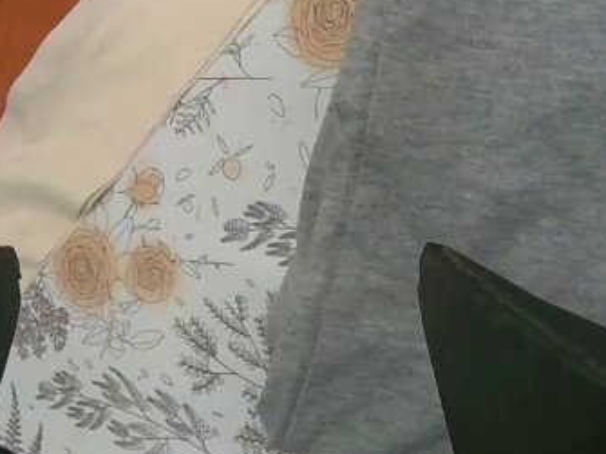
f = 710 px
- How far apart are the spot at 73,85 and the spot at 507,236 in real space, point to point, in cm? Leave out the unit.
= 21.6
- Tell which is farther away: the spot at 73,85 or the spot at 507,236.
= spot at 73,85
- How far back from the lens is the spot at 328,64, in cm? Leave out the unit.
= 27.8
- what depth is the spot at 525,232 at
Report lengths in cm. Leave out the unit.
= 22.2
